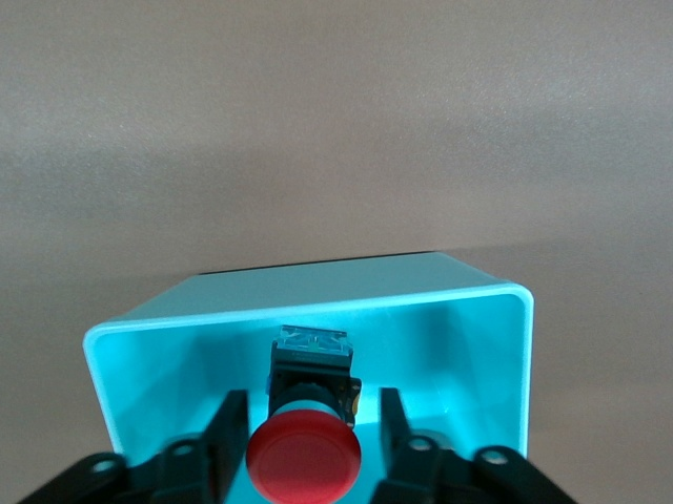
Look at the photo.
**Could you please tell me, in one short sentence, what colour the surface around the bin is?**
The surface is greyish brown.

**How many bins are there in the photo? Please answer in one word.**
One

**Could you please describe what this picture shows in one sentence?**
A push button with a round red cap and a black body sits in a light blue bin on a plain greyish-brown surface, with two black gripper fingers reaching in from the bottom edge.

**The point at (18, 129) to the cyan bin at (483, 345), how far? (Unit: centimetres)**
Around 21.8 centimetres

